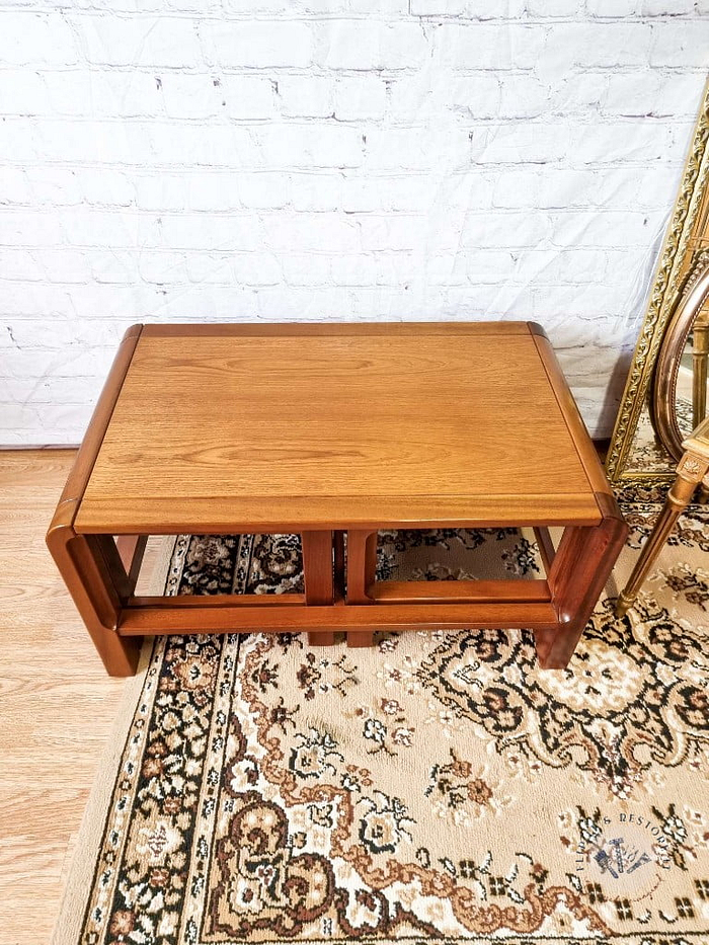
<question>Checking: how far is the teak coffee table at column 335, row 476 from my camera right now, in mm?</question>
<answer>1071 millimeters.</answer>
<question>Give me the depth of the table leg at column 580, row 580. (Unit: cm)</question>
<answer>Close to 114.3 centimeters.</answer>
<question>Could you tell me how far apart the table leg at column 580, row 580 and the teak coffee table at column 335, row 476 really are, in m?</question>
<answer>Close to 0.398 meters.</answer>
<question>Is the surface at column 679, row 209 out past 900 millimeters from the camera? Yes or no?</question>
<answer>yes</answer>
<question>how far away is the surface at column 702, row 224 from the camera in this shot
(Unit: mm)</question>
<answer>The camera is 1257 millimeters from the surface at column 702, row 224.</answer>
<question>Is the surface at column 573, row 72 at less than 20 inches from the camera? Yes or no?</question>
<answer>no</answer>
